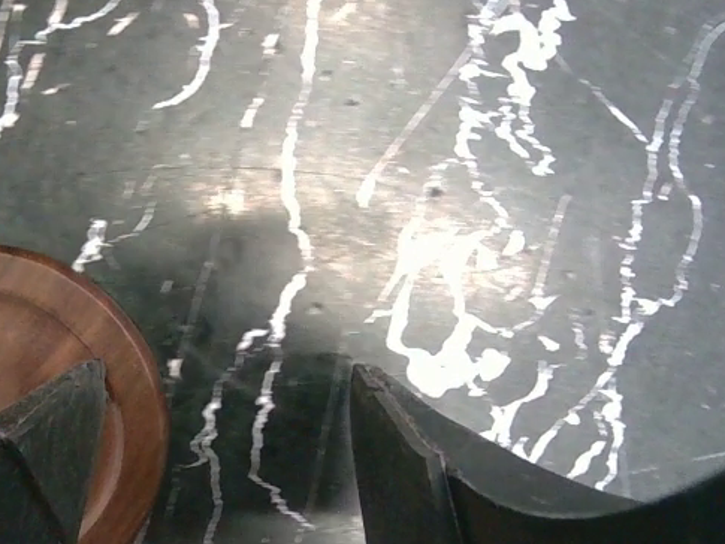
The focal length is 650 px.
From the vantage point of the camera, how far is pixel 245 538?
0.520ft

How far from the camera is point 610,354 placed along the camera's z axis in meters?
0.176

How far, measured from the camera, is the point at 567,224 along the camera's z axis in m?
0.172

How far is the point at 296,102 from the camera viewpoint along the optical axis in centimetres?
15.8

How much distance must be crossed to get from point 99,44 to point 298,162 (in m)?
0.055

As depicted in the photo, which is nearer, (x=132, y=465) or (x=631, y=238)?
(x=132, y=465)

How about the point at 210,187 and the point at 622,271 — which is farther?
the point at 622,271

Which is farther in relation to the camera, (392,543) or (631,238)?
(631,238)

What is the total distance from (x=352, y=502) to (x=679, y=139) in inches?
4.83

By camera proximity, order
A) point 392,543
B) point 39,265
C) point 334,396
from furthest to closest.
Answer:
1. point 334,396
2. point 39,265
3. point 392,543

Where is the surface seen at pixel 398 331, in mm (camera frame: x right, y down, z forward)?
(8, 15, 165)

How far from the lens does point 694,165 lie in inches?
7.02

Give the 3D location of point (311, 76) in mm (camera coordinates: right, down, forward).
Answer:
(-13, -47, 158)

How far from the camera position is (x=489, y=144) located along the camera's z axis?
0.168 m

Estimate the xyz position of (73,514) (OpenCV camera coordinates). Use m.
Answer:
(-0.054, 0.046, 0.113)

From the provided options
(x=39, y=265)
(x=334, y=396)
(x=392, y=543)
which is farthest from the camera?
(x=334, y=396)

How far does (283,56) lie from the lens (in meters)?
0.157

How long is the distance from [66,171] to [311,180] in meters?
0.059

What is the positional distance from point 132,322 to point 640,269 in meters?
0.128

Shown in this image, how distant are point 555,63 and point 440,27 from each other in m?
0.030

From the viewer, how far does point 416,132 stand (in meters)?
0.164

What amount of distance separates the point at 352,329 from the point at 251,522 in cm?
5.5

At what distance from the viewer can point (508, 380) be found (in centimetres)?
17.1
